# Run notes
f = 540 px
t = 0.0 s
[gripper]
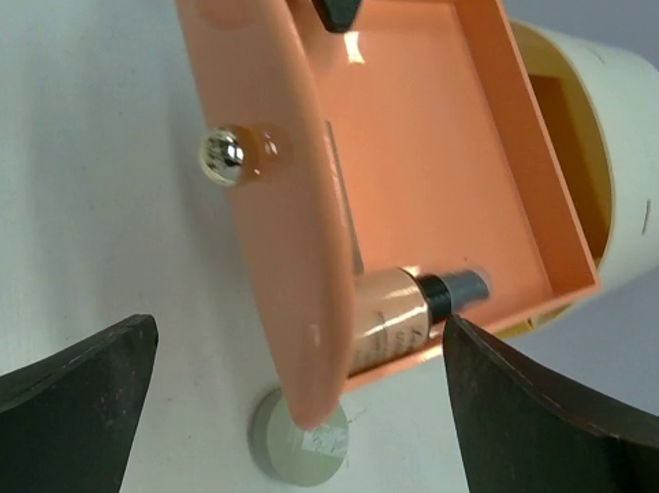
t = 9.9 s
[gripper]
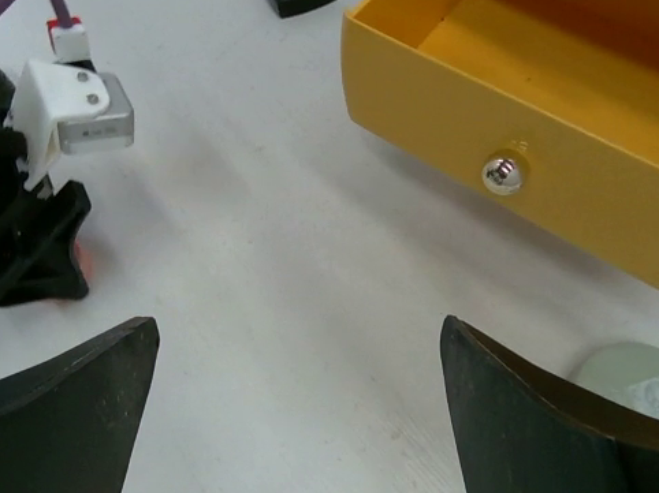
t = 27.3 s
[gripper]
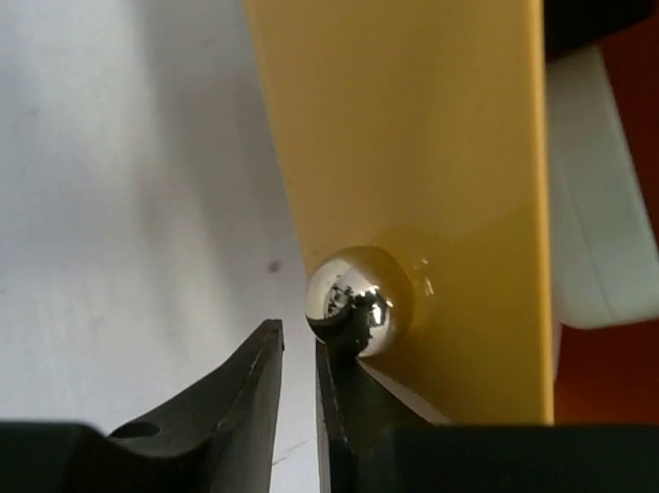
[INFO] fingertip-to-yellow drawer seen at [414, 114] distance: 73 millimetres
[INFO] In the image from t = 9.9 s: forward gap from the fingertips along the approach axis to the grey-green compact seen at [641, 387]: 69 millimetres
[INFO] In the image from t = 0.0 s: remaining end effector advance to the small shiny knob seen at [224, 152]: 73 millimetres
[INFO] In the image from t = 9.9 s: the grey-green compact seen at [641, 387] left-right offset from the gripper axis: right by 201 millimetres
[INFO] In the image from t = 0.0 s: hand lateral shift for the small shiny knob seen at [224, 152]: left by 28 millimetres
